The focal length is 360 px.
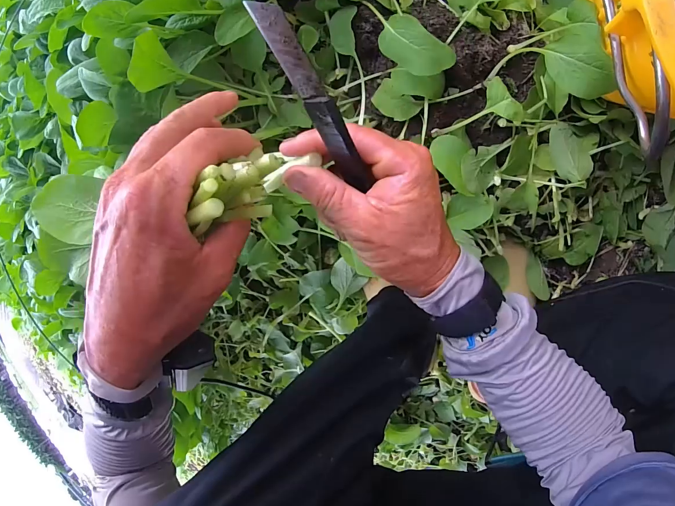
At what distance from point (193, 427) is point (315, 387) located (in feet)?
1.804

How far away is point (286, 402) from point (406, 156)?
20.2 centimetres

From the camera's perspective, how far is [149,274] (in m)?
0.151

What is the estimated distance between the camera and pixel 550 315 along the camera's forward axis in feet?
1.206

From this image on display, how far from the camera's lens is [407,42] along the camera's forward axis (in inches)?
11.34

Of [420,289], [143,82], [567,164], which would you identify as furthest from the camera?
[567,164]

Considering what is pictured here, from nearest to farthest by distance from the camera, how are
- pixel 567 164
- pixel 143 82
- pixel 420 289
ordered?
pixel 420 289 < pixel 143 82 < pixel 567 164

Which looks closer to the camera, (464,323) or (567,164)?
(464,323)

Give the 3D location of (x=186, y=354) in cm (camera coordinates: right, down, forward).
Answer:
(-10.2, 6.9, 21.9)

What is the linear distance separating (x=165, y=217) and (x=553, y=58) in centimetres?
31.3

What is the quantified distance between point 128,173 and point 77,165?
32.1cm

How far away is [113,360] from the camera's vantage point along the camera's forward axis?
161 millimetres

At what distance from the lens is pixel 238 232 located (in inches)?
7.90

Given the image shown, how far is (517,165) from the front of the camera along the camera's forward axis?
1.177 ft

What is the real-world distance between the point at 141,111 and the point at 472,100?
0.371m

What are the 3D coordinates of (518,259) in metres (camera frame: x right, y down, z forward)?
(0.251, 0.010, 0.450)

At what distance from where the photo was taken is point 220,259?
7.35 inches

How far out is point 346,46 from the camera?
1.181 ft

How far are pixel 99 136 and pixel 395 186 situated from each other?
0.333m

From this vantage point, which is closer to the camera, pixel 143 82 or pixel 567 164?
pixel 143 82

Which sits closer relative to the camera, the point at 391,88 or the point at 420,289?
the point at 420,289

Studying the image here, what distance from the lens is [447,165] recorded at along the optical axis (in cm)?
35.2

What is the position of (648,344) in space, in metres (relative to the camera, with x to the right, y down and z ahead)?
(0.329, 0.101, 0.259)
